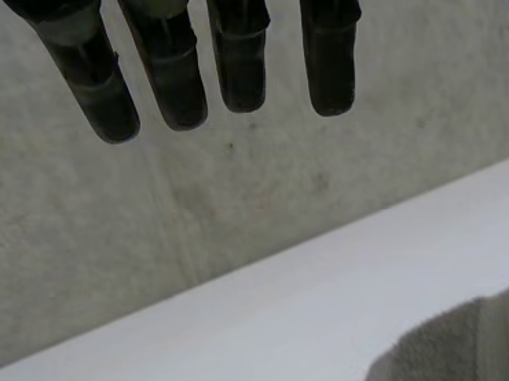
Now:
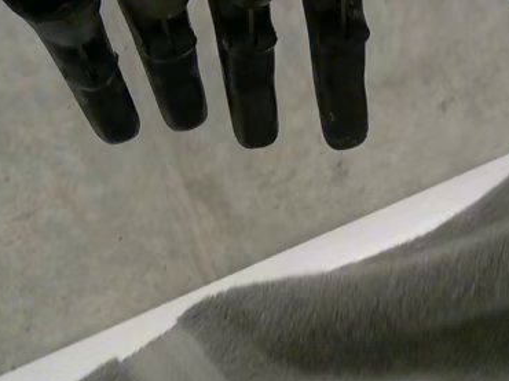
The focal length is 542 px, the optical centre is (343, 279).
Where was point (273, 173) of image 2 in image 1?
[257, 184]
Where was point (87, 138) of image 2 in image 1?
[79, 145]
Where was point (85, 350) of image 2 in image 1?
[73, 352]
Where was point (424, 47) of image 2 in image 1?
[405, 67]
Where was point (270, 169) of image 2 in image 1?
[254, 181]
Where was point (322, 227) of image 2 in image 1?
[301, 236]
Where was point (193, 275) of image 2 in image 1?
[177, 280]
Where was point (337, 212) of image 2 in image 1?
[316, 222]
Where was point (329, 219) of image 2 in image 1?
[308, 229]
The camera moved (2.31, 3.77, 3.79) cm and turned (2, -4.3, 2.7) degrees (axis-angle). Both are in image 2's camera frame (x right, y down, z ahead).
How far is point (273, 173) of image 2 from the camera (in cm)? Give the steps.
In image 1: (257, 184)
Lens distortion: small
Corrected for the turn = (257, 184) rotated by (-2, 4.3, -2.7) degrees = (295, 207)
Shift in y = 207 − 173 = 34 px
Pixels from centre = 207 − 279 = -72 px
Depth = (focal length × move down − pixels from centre × move ahead) / shift = (542 × 3.77 − (-72) × 3.79) / 34 = (2043.34 − (-272.88)) / 34 = 2316.22 / 34 = 68.1 cm
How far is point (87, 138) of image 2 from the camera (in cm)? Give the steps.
In image 1: (79, 145)
Lens distortion: small
Corrected for the turn = (79, 145) rotated by (-2, 4.3, -2.7) degrees = (124, 180)
Shift in y = 180 − 138 = 42 px
Pixels from centre = 180 − 279 = -99 px
Depth = (focal length × move down − pixels from centre × move ahead) / shift = (542 × 3.77 − (-99) × 3.79) / 42 = (2043.34 − (-375.21)) / 42 = 2418.55 / 42 = 57.6 cm
